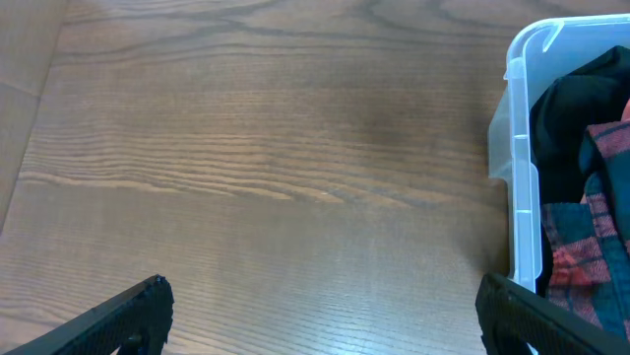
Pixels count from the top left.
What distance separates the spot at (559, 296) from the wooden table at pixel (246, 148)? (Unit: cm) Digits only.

35

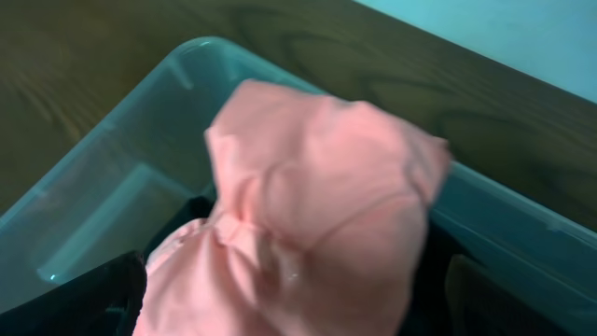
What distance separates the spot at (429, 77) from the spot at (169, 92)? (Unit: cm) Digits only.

28

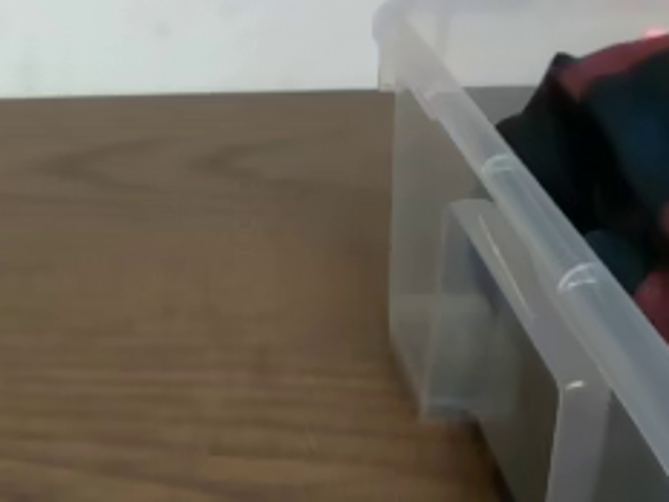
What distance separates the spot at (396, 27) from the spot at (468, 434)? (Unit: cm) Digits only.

15

